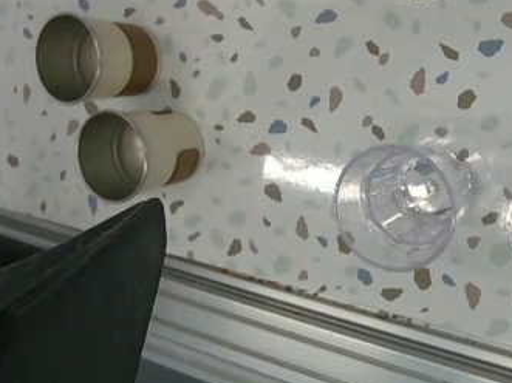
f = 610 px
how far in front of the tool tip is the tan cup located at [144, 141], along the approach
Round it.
0.23 metres forward.
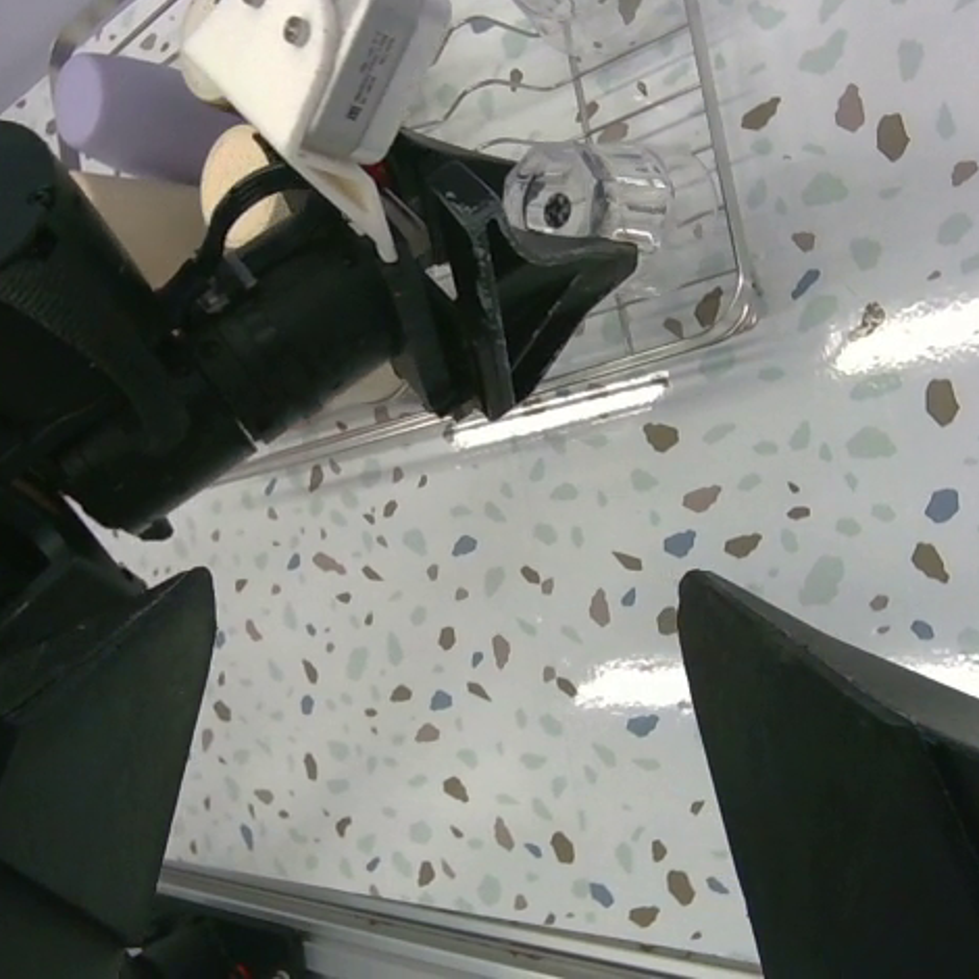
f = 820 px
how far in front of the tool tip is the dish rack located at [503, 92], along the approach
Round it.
0.39 metres forward.
